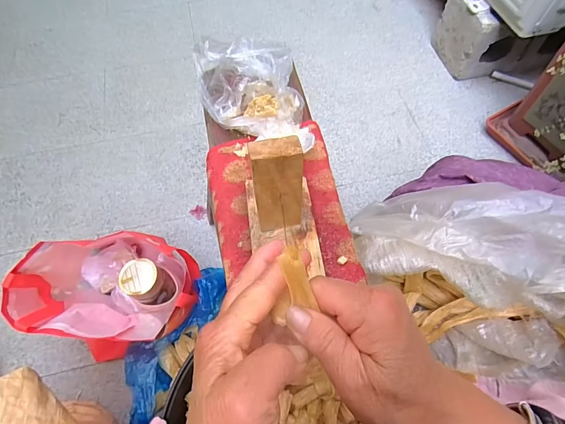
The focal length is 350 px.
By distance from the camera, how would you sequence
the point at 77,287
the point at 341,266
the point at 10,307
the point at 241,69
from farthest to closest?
the point at 77,287
the point at 10,307
the point at 241,69
the point at 341,266

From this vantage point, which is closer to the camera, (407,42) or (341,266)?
(341,266)

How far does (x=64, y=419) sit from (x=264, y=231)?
0.35 meters

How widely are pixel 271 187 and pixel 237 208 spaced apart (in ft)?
0.36

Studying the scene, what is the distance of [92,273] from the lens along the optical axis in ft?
2.48

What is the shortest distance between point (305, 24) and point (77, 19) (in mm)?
866

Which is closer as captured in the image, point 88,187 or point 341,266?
point 341,266

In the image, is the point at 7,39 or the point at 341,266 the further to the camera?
the point at 7,39

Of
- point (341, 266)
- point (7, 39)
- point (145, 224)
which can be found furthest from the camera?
point (7, 39)

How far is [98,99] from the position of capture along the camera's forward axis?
1.09 metres

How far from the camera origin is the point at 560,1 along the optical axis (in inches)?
30.43

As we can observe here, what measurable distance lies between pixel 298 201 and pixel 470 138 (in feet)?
2.77

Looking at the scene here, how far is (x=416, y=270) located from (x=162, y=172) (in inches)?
29.01

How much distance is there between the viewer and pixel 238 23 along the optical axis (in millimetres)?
1233

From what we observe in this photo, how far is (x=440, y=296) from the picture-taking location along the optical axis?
571 mm

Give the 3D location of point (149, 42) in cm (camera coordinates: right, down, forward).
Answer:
(-46.4, -58.9, 121.3)

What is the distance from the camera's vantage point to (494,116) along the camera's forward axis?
0.96 metres

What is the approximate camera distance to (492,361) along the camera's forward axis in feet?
1.73

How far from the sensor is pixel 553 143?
0.83 meters

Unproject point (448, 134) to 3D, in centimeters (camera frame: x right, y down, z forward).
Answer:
(47.0, -21.9, 98.9)

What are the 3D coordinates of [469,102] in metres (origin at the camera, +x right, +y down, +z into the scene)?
(0.555, -0.326, 1.037)

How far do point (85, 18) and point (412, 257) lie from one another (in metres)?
1.50

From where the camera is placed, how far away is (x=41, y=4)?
1399 millimetres
